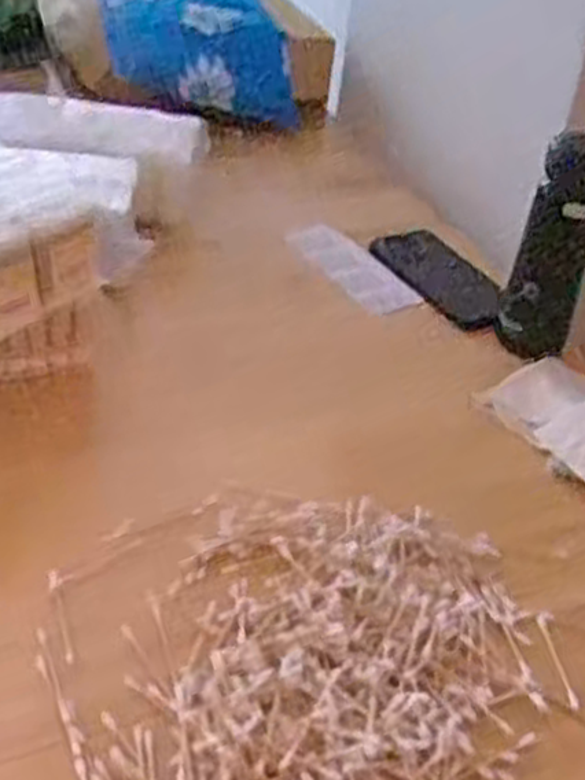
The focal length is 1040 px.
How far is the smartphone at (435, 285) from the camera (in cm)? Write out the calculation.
Edge pixels: (380, 237), (492, 326)
Actual size across the line of sight ≈ 12.9 cm
Size in the image = sqrt((492 - 380)^2 + (326 - 237)^2) = 143 px
Distance from the camera = focal length * actual size / size in the image = 1040 * 12.9 / 143 = 93.8 cm
